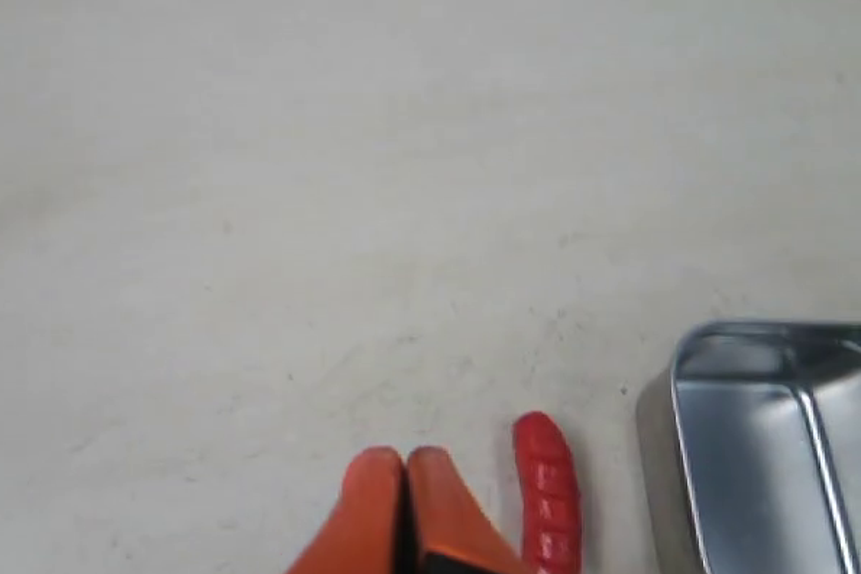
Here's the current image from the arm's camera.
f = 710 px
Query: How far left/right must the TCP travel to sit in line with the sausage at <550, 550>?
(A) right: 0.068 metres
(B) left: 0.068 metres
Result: A
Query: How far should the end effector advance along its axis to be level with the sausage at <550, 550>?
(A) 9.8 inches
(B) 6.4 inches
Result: B
